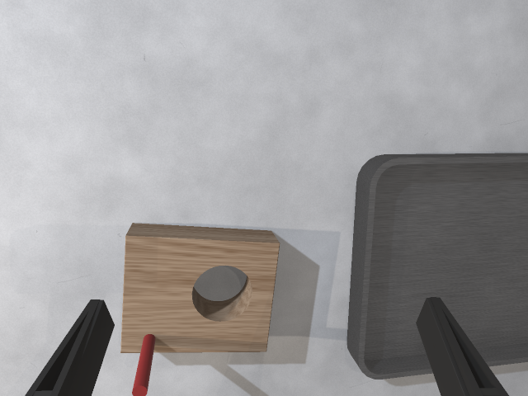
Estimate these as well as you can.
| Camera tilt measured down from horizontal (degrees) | 74 |
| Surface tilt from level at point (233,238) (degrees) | 88 |
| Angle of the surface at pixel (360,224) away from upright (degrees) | 0 |
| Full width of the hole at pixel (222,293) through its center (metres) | 0.04 |
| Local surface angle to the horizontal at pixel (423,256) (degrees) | 0 |
